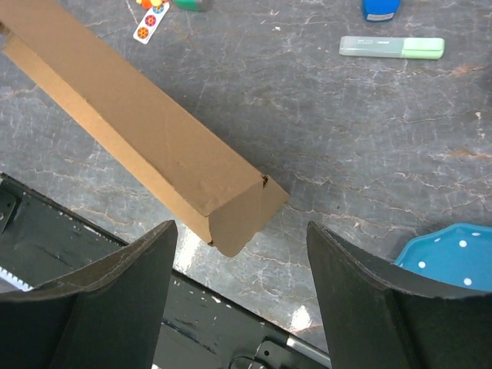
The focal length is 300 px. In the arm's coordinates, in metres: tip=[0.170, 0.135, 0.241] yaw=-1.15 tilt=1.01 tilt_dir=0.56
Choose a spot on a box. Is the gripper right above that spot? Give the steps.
Box: at (198, 177)
Going straight down, the gripper lands at: (282, 226)
Error right in the picture ≈ -0.030 m
Error up in the picture ≈ 0.029 m
Picture right, in the arm's axes = (cos(yaw), sin(yaw)) = (cos(-1.15), sin(-1.15)) = (0.408, -0.913)
Picture up, in the arm's axes = (-sin(yaw), cos(yaw)) = (0.913, 0.408)
Move = error right · picture right + error up · picture up = -0.030 · (0.408, -0.913) + 0.029 · (0.913, 0.408) = (0.014, 0.039) m
New position = tip + move = (0.170, 0.135) + (0.014, 0.039) = (0.184, 0.174) m
Distance to move = √(0.014² + 0.039²) = 0.041 m
Lined up (within 0.02 m)? 0.041 ≥ 0.02, so no
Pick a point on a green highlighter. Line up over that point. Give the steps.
Green highlighter: at (405, 48)
Going straight down, the gripper lands at: (282, 226)
Error right in the picture ≈ 0.152 m
Error up in the picture ≈ 0.207 m
Picture right, in the arm's axes = (cos(yaw), sin(yaw)) = (cos(-1.15), sin(-1.15)) = (0.408, -0.913)
Picture up, in the arm's axes = (-sin(yaw), cos(yaw)) = (0.913, 0.408)
Move = error right · picture right + error up · picture up = 0.152 · (0.408, -0.913) + 0.207 · (0.913, 0.408) = (0.251, -0.054) m
New position = tip + move = (0.170, 0.135) + (0.251, -0.054) = (0.421, 0.081) m
Distance to move = √(0.251² + (-0.054)²) = 0.257 m
Lined up before the move (within 0.02 m)? 0.257 ≥ 0.02, so no
